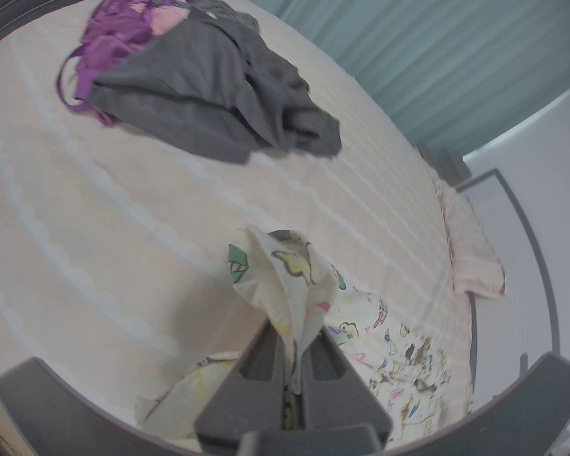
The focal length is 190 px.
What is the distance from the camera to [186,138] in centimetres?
17.6

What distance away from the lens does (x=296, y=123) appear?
0.219m

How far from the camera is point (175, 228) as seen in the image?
156 millimetres

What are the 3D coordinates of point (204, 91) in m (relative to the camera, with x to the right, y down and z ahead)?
(-0.093, -0.153, 0.169)

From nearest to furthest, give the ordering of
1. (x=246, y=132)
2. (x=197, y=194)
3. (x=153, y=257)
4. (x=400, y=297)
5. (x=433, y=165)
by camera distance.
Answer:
(x=153, y=257)
(x=197, y=194)
(x=246, y=132)
(x=400, y=297)
(x=433, y=165)

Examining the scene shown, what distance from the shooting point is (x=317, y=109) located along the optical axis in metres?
0.212

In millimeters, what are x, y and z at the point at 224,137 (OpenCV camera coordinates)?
(-71, -103, 194)

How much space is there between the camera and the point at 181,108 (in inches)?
6.23

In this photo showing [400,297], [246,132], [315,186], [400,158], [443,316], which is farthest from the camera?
[400,158]

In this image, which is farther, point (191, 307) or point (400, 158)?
point (400, 158)

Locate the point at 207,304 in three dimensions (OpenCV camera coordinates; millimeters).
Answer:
(-67, 67, 150)

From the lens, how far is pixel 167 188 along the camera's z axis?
162mm

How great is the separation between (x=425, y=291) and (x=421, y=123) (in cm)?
137.8

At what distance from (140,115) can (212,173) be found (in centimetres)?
9.9

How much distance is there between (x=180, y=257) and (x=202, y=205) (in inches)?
2.21

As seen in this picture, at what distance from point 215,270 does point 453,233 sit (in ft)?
3.150

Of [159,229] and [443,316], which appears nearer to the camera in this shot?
[159,229]

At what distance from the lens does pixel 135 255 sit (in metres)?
0.130

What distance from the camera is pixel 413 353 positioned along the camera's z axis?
0.781 feet

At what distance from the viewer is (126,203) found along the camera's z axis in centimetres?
13.6

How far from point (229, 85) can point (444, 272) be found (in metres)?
0.781

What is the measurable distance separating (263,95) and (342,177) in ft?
0.666

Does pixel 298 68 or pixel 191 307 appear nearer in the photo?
pixel 191 307
